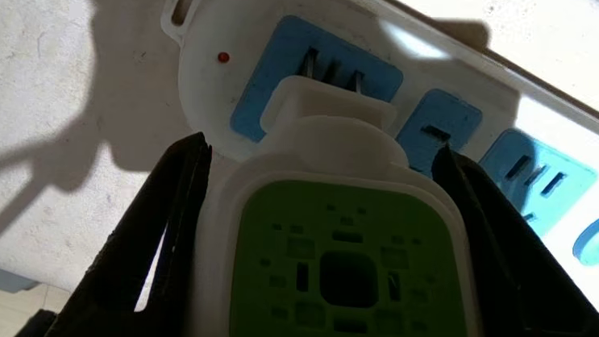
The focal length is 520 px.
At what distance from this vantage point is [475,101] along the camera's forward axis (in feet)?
0.51

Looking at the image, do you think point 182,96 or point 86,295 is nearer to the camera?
point 86,295

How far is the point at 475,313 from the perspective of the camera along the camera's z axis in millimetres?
80

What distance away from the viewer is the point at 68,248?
0.21 meters

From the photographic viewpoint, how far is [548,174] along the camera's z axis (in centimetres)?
16.5

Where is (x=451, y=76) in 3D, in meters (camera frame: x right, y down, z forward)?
(0.043, -0.026, 0.151)

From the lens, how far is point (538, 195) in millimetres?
168

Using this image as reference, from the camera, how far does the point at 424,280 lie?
8.1 centimetres

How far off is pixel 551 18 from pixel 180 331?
0.14 meters

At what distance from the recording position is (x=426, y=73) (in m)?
0.15

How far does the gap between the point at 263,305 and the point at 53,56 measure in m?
0.13

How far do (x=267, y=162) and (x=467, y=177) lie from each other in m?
0.05

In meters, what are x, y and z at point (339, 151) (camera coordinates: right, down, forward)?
(0.007, -0.003, 0.099)

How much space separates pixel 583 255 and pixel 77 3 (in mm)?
181

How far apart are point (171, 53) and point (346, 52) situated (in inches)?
2.18

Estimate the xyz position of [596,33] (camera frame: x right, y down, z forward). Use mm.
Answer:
(91, -42, 165)

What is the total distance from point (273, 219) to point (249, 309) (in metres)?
0.01

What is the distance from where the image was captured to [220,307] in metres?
0.07

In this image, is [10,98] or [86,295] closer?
[86,295]

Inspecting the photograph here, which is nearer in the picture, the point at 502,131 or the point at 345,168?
the point at 345,168

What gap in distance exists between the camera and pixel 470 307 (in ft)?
0.26
